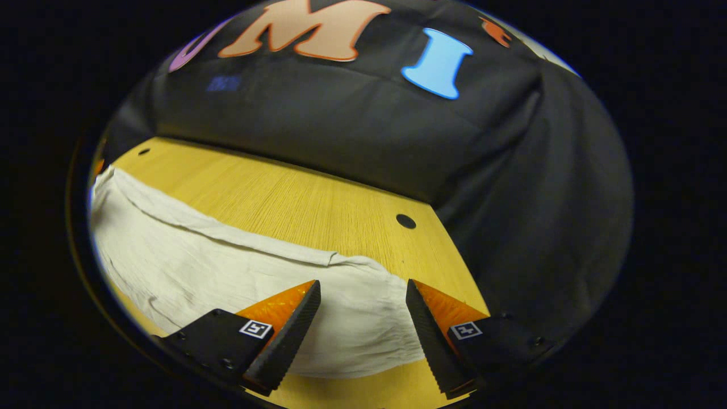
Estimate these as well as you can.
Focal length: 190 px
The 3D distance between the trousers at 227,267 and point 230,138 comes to 18.4 inches.
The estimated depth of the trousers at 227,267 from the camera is 6.3 inches.
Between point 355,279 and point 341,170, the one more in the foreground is point 355,279.
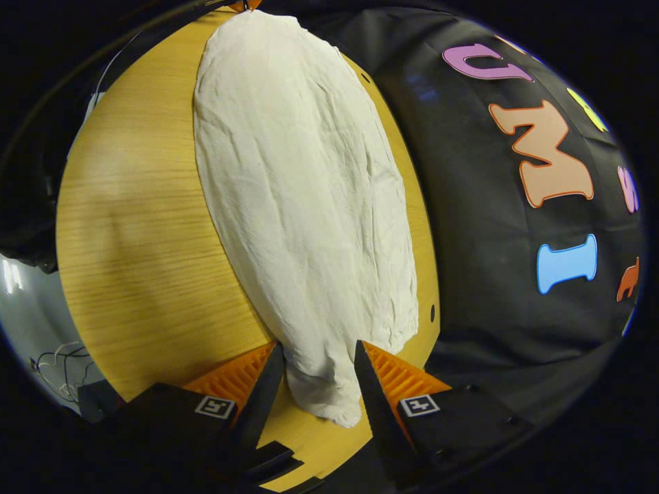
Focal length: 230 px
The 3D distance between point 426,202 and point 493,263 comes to 13.5 inches.
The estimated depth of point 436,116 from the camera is 22.1 inches.
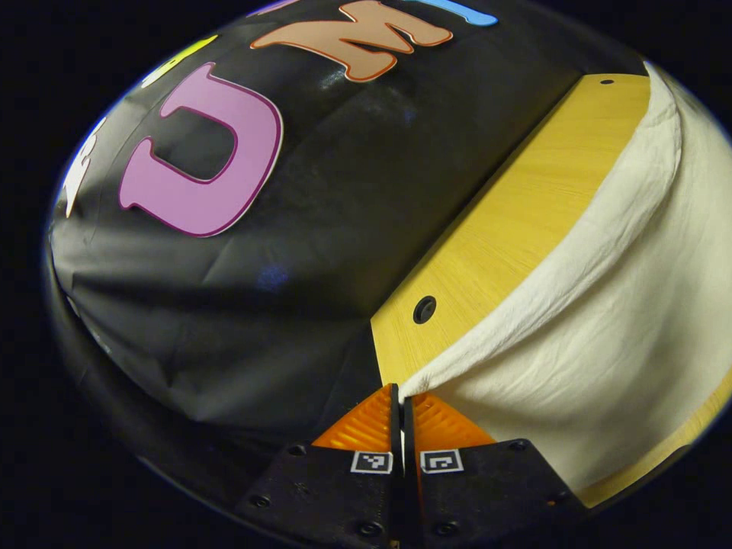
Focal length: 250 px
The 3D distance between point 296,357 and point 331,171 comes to 16.0 inches.
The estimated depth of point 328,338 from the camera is 19.9 inches.
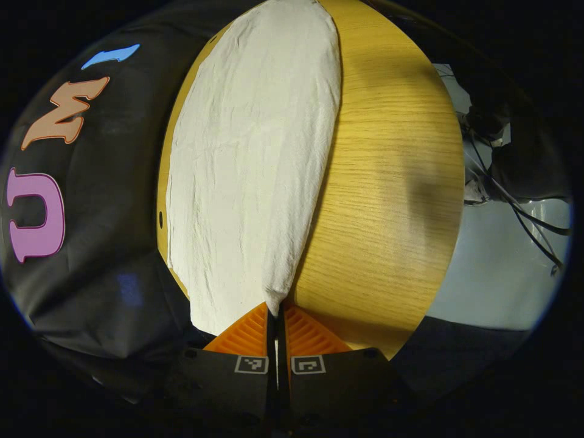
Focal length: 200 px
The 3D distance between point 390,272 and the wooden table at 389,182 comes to 1.9 inches.
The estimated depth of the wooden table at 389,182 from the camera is 3.2 inches.
